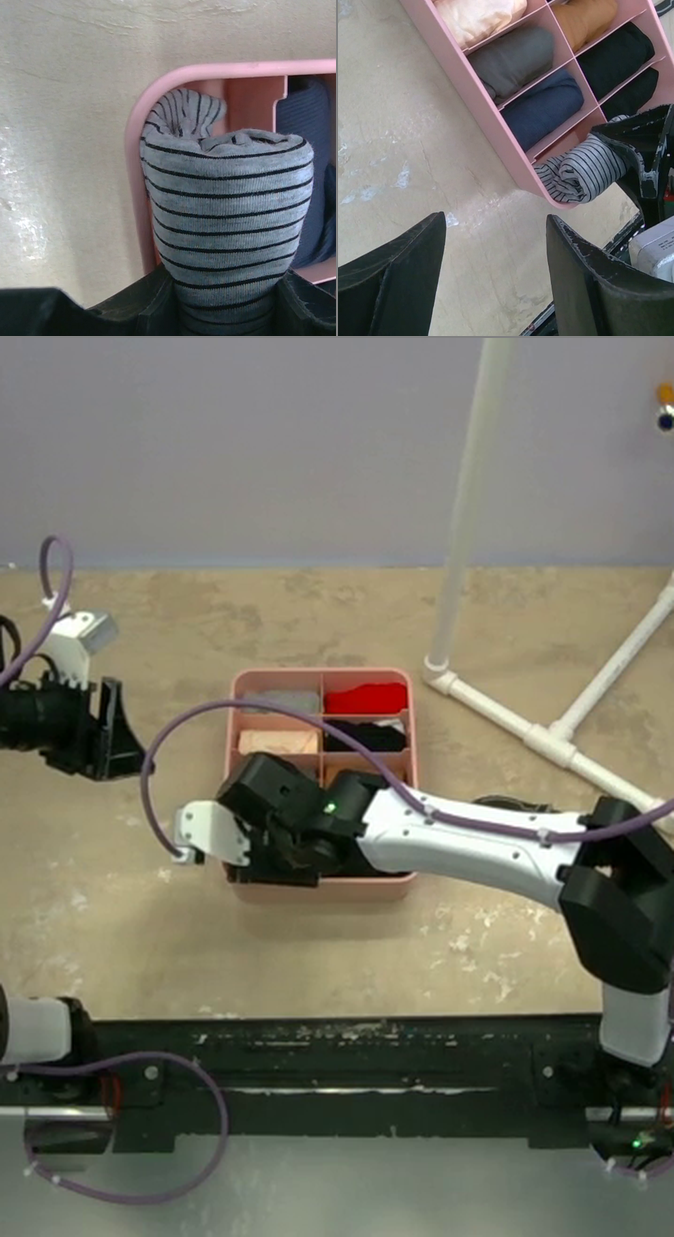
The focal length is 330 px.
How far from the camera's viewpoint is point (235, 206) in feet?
0.291

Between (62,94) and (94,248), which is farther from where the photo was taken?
(94,248)

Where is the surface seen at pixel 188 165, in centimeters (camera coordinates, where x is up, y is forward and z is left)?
(0.1, 9.0, -0.6)

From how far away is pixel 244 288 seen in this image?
0.094 metres

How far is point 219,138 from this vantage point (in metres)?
0.098

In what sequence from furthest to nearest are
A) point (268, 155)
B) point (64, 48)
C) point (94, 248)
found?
point (94, 248), point (64, 48), point (268, 155)

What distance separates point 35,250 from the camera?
0.217 m

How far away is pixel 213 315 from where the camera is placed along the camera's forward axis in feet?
0.319

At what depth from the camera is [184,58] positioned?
19.6cm

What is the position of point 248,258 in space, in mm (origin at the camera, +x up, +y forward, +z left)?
(-26, 93, -23)

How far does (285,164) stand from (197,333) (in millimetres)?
59

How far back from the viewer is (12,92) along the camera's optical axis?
191 mm

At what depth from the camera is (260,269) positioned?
9.4 centimetres

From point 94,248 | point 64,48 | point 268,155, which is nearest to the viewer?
point 268,155

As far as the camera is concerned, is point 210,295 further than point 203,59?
No

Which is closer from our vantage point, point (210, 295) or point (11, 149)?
point (210, 295)

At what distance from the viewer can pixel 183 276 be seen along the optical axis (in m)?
0.100

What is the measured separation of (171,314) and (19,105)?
0.476 feet

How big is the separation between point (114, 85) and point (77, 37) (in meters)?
0.030

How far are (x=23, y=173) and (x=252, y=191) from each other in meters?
0.154

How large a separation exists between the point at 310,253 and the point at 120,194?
11.9cm

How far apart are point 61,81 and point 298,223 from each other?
0.149m

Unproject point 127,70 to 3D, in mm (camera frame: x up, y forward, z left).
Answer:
(54, 195, 21)
